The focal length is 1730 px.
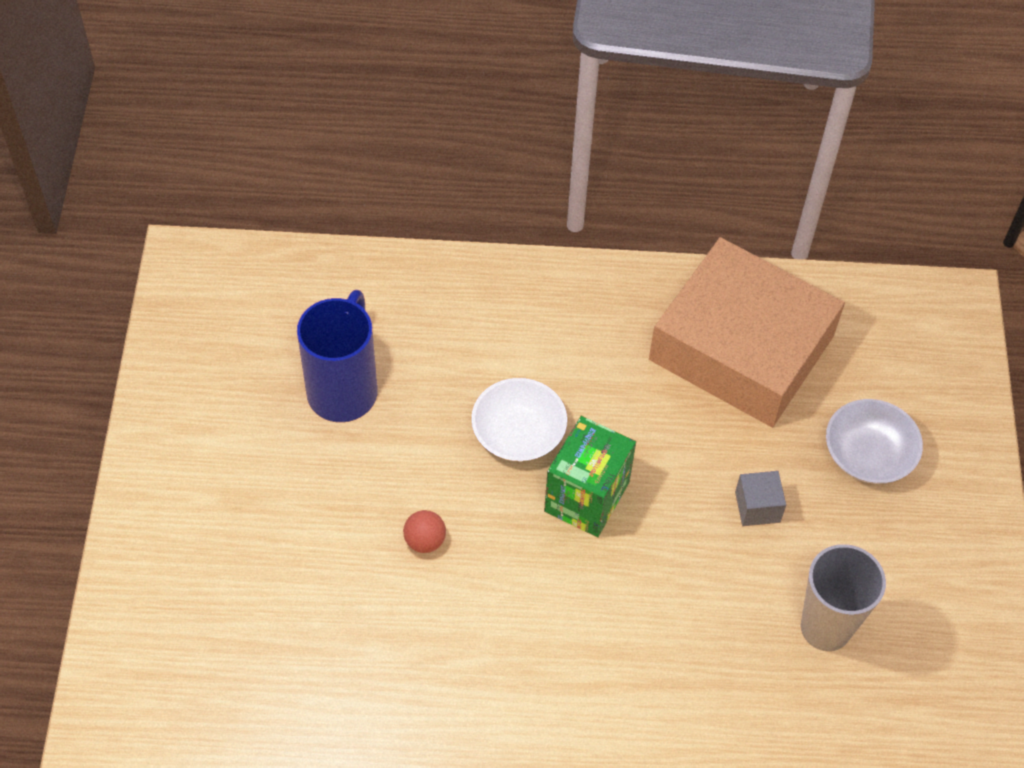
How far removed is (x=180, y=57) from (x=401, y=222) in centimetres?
54.5

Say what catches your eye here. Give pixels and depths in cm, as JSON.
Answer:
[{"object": "box", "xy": [589, 476], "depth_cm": 156.0}, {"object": "cup", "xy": [842, 589], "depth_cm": 155.6}]

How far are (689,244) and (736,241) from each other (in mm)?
80

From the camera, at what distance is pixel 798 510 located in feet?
5.38

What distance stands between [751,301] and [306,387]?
441mm

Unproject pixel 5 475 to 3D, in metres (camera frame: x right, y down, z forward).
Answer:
(-0.776, 0.140, 2.644)

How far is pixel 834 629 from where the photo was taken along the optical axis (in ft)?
4.95

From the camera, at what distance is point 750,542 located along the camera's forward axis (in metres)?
1.62

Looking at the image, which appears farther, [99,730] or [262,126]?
[262,126]

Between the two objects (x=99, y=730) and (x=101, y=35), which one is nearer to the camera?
(x=99, y=730)

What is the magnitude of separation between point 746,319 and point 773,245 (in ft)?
4.13

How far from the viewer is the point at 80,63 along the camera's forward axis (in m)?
2.97

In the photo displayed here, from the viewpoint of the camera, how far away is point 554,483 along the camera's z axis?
1.57 m

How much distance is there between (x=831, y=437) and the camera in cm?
166.0

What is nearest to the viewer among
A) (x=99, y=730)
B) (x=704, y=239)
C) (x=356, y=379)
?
(x=99, y=730)

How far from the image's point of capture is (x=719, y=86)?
3087 mm

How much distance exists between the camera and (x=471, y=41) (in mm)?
3130

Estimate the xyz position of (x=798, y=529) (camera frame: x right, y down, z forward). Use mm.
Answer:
(270, 137, 1628)
